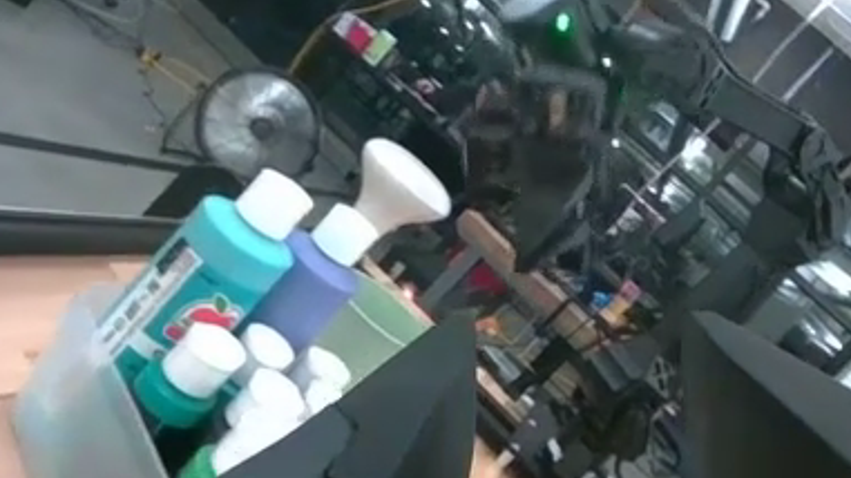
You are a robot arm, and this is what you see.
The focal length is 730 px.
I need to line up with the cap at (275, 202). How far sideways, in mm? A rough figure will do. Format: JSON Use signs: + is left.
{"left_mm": 125}
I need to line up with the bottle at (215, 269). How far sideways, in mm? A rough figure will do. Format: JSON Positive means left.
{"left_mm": 147}
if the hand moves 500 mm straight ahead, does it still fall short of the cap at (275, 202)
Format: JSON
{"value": false}
